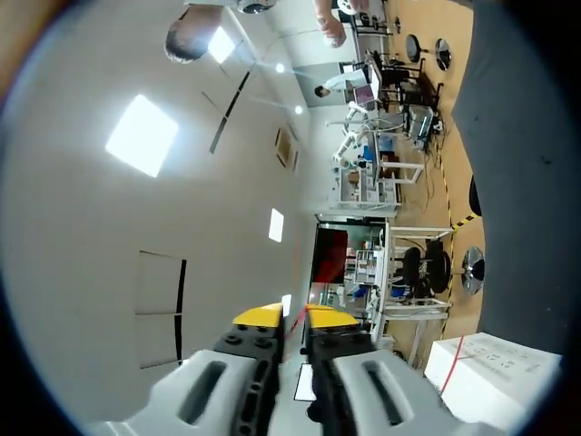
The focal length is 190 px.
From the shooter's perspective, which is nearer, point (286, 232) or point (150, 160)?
point (150, 160)

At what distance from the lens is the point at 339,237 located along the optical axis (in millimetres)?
2116

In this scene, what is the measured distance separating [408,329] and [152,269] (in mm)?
3452

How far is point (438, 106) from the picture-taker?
1.388 metres

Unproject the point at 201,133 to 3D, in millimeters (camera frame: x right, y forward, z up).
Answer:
(-1054, 1814, 994)

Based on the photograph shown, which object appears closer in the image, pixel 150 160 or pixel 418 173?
pixel 150 160

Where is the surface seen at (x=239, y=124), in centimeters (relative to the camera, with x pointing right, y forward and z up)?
(-80.9, 242.4, 139.9)

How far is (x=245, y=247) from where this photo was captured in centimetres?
283.1

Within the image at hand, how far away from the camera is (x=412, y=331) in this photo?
6.876ft

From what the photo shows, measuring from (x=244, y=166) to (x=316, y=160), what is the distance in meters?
2.783

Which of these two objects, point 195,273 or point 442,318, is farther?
point 195,273

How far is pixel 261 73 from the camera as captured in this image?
2730 millimetres

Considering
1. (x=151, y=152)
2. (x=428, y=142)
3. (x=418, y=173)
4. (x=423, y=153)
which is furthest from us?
(x=418, y=173)

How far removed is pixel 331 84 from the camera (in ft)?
8.216

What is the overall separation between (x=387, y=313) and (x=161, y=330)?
2176mm

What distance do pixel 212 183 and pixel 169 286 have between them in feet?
4.140

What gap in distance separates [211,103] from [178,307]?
7.746 feet

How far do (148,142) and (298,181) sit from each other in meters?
3.825

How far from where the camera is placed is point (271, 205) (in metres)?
3.557

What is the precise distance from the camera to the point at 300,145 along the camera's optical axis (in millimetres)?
4750

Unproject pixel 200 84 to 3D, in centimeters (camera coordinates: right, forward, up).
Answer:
(-110.5, 159.2, 159.1)

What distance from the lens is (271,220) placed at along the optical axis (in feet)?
11.753

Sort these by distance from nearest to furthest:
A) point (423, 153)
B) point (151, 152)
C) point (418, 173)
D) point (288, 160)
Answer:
point (151, 152)
point (423, 153)
point (418, 173)
point (288, 160)
